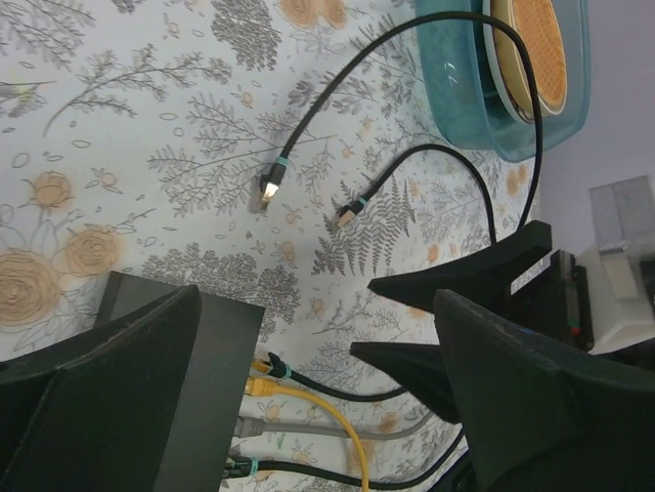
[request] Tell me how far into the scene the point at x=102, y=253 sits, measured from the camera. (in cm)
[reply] 23.5cm.
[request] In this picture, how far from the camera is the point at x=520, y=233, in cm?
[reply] 23.3cm.
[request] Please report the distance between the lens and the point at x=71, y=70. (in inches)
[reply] 8.7in.
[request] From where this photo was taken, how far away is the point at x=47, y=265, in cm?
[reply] 21.7cm.
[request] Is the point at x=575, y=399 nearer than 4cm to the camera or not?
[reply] Nope.
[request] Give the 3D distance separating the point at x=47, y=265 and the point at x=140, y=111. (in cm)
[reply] 10.6cm.
